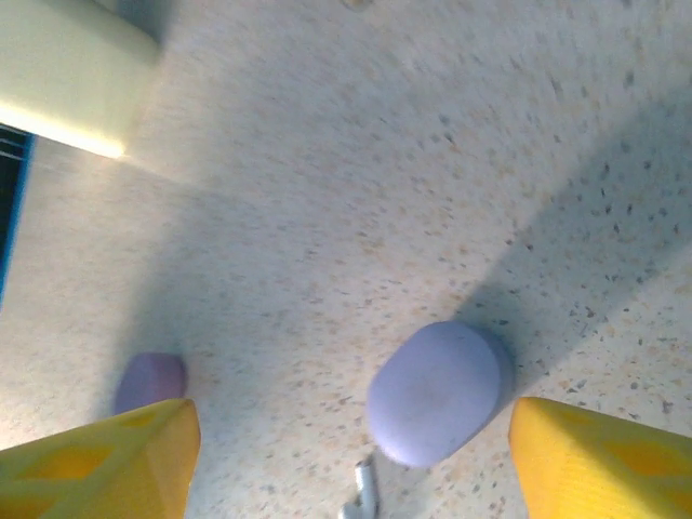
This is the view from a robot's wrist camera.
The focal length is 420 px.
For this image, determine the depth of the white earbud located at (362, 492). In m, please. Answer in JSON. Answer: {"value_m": 0.19}
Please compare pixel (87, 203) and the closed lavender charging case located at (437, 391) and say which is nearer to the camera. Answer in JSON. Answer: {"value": "closed lavender charging case located at (437, 391)"}
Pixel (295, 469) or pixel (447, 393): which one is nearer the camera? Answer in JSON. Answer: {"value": "pixel (447, 393)"}
